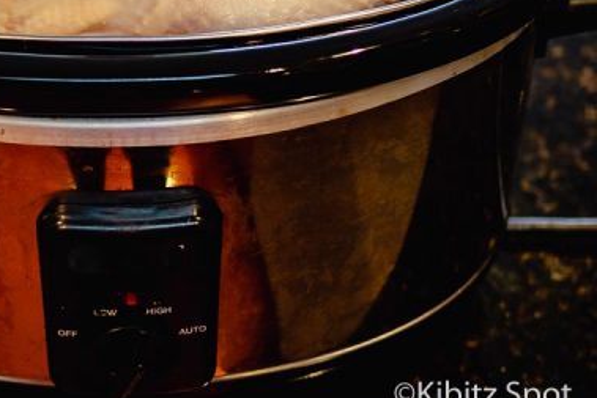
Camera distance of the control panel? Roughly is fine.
0.52 m
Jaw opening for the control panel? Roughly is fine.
0.07 m
